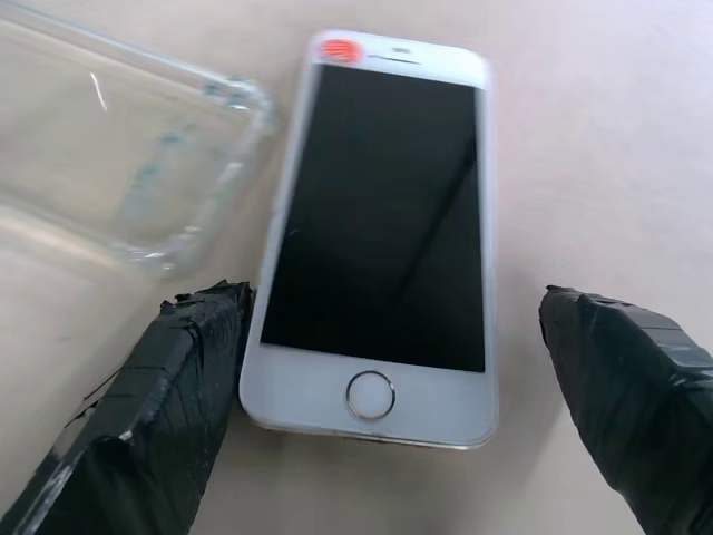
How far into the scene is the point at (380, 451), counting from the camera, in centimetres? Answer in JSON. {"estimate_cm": 9.3}
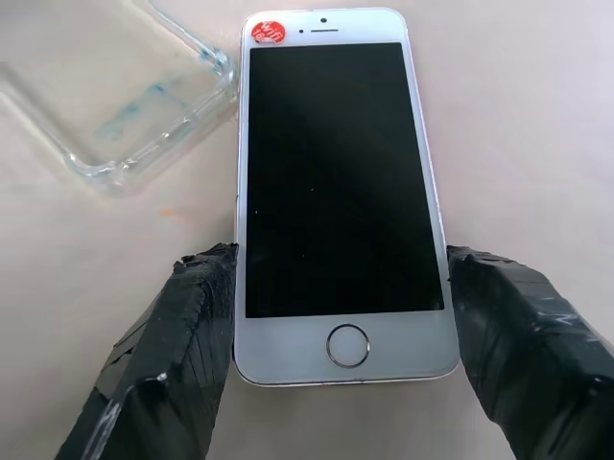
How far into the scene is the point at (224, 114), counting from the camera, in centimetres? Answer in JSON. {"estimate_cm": 12.8}
